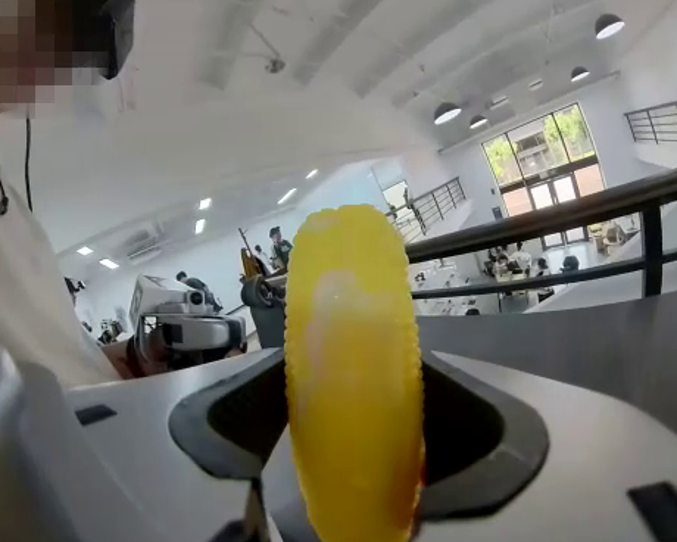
Which one is farther, camera-wise: the corn cob located at x=352, y=392 or point x=275, y=152?

point x=275, y=152

Compare the depth of point x=523, y=150 and point x=225, y=97; which is closer to the camera?

point x=225, y=97

Find the distance between point x=228, y=71 and the camera. Roughly is fine.

7 feet

I need to know which is nearer the camera, point x=439, y=164 or point x=434, y=251.

point x=434, y=251

dist point x=523, y=150 to the corn cob located at x=352, y=392? Roughly is fine.

25 feet

So how far is point x=225, y=97 from point x=368, y=346? Roughly is fine.

13 feet

What is the true 3D distance from point x=439, y=164 to point x=228, y=71? Roughly is fine.

19 feet

